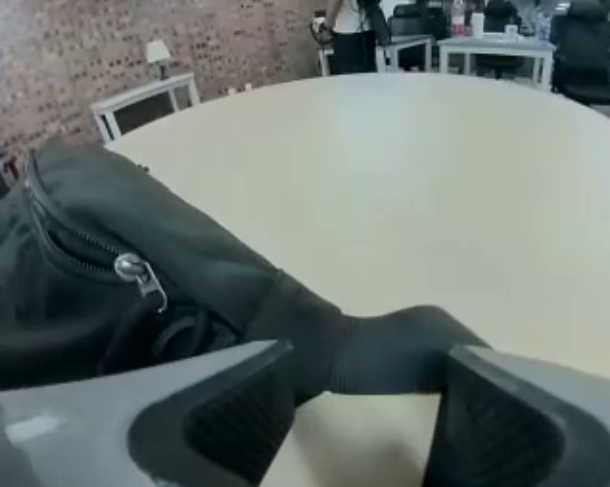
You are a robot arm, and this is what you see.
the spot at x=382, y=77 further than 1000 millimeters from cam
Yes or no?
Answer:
no
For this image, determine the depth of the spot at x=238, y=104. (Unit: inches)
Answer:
26.2 inches
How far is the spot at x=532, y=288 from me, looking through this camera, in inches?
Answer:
5.2 inches
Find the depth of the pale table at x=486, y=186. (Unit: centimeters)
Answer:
21.4 centimeters
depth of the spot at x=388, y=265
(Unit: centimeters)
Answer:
18.0 centimeters
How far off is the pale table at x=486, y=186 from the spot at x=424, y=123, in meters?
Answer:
0.182 meters
